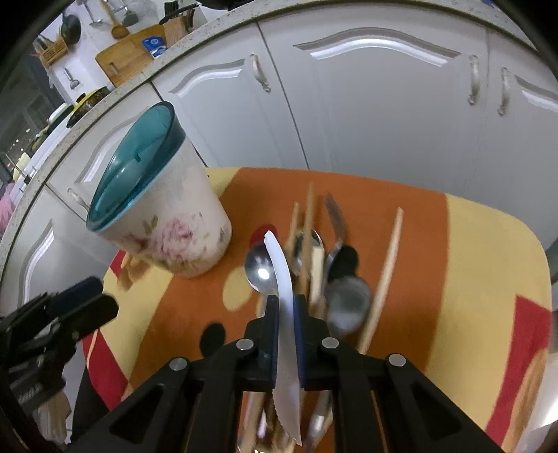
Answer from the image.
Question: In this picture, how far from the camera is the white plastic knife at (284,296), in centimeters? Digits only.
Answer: 13.0

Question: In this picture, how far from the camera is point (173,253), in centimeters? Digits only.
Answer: 16.5

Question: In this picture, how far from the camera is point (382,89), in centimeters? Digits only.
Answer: 30.1

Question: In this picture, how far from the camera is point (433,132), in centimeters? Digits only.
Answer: 31.9

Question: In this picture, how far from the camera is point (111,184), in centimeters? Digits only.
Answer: 16.6

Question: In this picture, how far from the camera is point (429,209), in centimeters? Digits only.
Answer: 16.8

